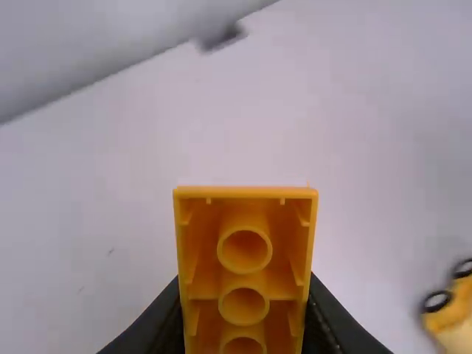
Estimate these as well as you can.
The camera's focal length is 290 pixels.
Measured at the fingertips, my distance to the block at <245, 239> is 1.1 inches.
